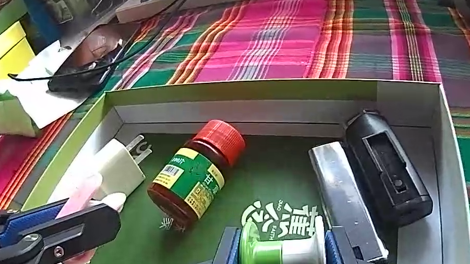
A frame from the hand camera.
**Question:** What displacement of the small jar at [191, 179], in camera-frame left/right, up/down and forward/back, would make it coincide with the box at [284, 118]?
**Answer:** 46 mm right / 35 mm up / 47 mm forward

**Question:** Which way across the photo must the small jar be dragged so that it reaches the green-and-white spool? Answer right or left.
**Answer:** right

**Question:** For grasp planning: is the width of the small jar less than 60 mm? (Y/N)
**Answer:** Y

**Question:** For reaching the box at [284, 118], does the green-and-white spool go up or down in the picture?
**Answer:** up

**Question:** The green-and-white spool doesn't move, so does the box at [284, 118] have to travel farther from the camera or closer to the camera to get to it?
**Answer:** closer

